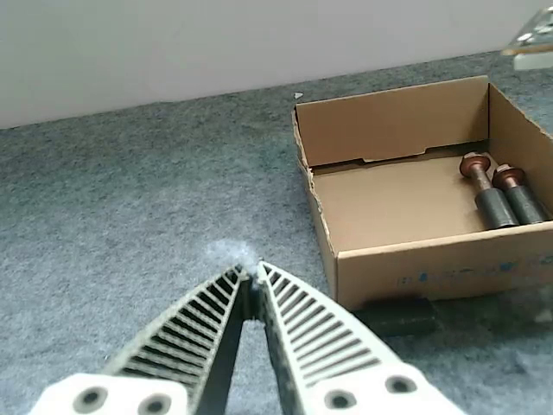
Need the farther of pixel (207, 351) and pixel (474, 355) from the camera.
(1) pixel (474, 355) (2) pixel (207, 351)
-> 1
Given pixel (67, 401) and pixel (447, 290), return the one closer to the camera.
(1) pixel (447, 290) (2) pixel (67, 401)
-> 2
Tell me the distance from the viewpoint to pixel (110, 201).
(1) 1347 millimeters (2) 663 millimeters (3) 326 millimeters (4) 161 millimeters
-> 3
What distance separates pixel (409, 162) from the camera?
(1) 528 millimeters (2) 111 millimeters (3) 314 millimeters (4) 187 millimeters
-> 3
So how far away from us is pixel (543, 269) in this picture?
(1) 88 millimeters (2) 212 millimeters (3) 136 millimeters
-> 2
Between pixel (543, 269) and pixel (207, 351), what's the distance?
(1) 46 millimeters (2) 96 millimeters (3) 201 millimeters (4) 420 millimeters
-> 3
